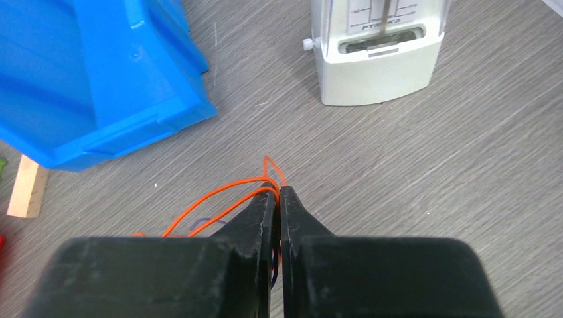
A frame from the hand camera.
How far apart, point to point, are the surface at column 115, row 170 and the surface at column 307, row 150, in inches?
Roughly 7.9 inches in a straight line.

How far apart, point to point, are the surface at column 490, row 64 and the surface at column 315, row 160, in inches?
Roughly 6.6 inches in a straight line.

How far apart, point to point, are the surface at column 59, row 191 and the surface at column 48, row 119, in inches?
Roughly 3.7 inches in a straight line.

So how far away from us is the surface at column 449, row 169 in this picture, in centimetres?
About 23.2 centimetres from the camera.

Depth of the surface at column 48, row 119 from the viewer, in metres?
About 0.251 metres.

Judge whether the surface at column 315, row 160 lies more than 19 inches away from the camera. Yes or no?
No

